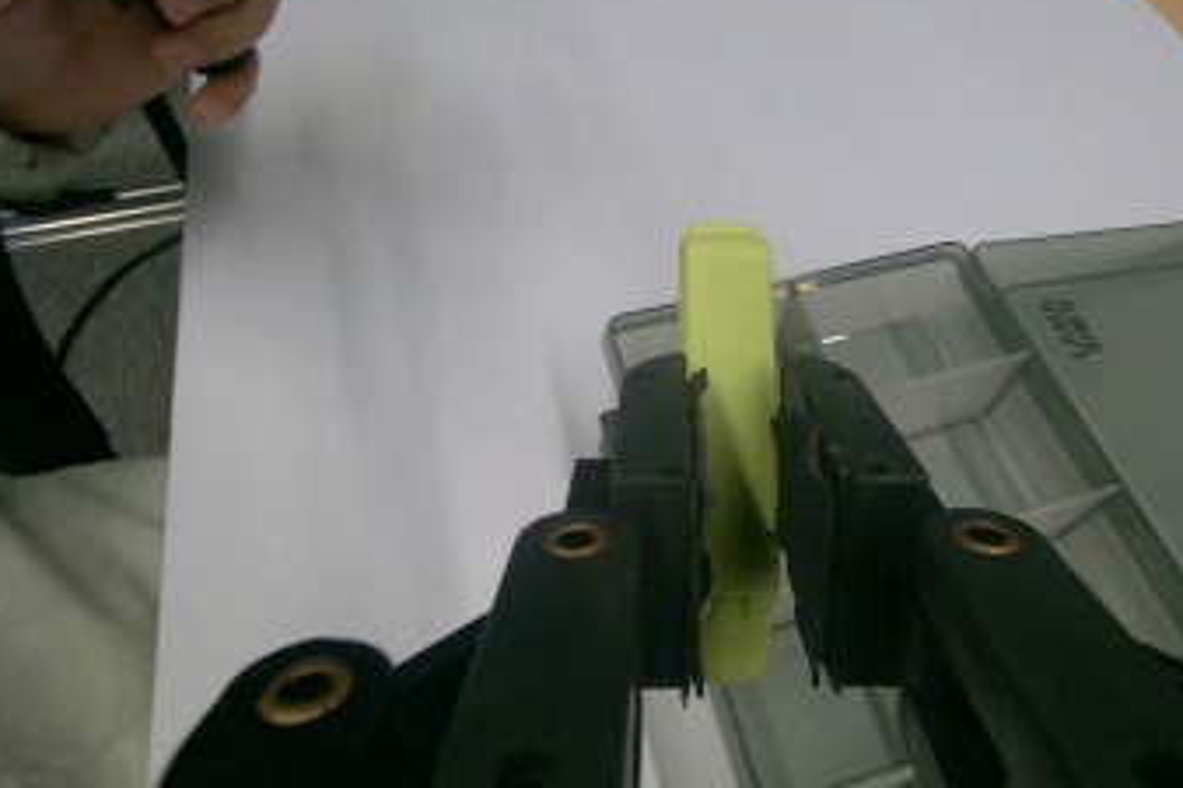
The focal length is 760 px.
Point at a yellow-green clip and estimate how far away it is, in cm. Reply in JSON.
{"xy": [733, 457], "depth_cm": 9.4}
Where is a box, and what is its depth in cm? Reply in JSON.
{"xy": [1135, 404], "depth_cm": 27.2}
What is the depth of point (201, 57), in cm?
25.9
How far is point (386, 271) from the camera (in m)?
0.305
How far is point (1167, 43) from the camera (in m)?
0.403
